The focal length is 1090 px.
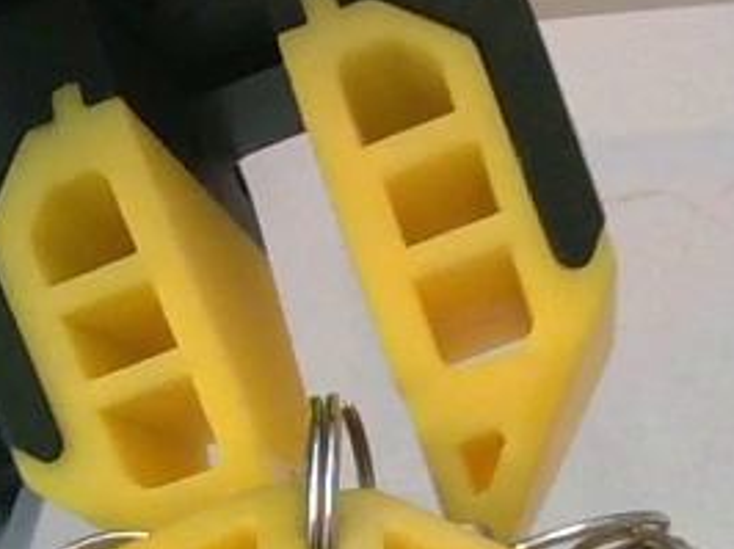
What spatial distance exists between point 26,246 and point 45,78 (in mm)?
19

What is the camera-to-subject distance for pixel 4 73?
0.12m

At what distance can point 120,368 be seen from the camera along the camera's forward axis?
0.401 ft

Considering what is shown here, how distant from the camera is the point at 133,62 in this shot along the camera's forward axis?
0.13 m

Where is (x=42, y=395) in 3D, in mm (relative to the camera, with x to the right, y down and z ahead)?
(-35, 13, 116)

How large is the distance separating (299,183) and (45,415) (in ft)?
1.27

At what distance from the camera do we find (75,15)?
119 mm

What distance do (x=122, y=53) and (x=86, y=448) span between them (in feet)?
0.15

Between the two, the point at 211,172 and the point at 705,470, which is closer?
the point at 211,172

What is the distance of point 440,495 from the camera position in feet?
0.38

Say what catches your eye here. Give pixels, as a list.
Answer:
- keyring (324, 467)

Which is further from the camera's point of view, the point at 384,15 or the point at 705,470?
the point at 705,470

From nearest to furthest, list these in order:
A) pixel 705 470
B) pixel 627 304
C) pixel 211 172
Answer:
pixel 211 172, pixel 705 470, pixel 627 304

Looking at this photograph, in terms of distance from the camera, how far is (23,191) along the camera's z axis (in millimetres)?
116

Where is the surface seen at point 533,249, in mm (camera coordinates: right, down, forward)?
(17, -3, 113)

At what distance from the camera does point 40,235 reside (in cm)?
11.7

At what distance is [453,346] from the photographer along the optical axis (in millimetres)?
123

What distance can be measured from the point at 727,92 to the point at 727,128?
3.6 cm
